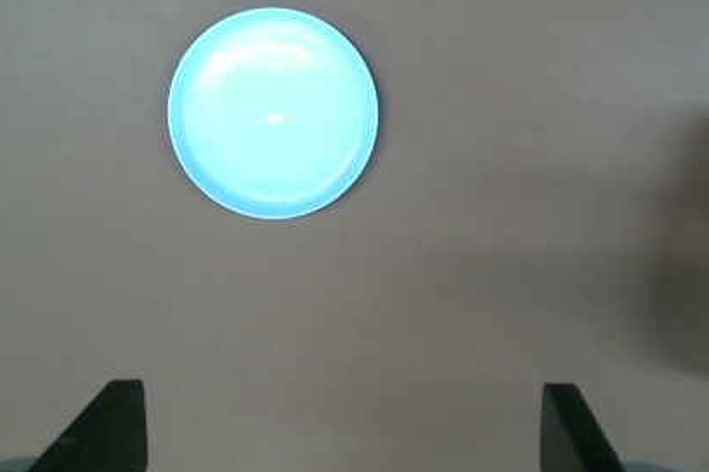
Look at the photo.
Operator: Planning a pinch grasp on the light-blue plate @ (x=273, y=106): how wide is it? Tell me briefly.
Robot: Around 18.6 centimeters across.
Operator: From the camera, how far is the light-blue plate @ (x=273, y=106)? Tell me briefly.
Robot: About 60.6 centimeters from the camera.
